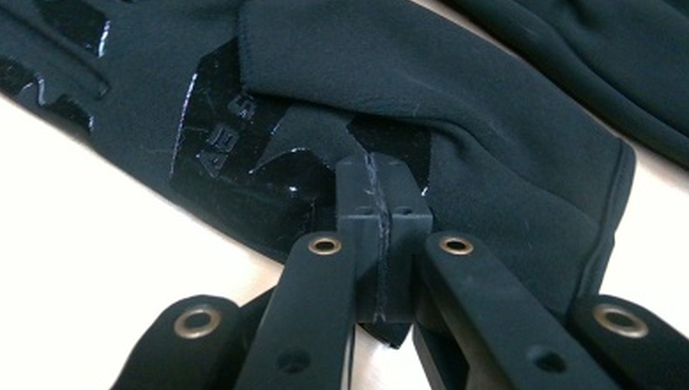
closer one? the point at 154,175 / the point at 615,207 point at 154,175
please estimate depth for the glove at 384,122
Measure in inches. 4.7
If I drew a straight line from the point at 371,315 to the glove at 384,122, how long would it be? Measure in inches. 2.3
What's the distance to the point at 110,352 from the camera position? Measure in inches. 3.9
How far is the point at 615,207 away from the point at 110,352? Measure in inches. 6.2
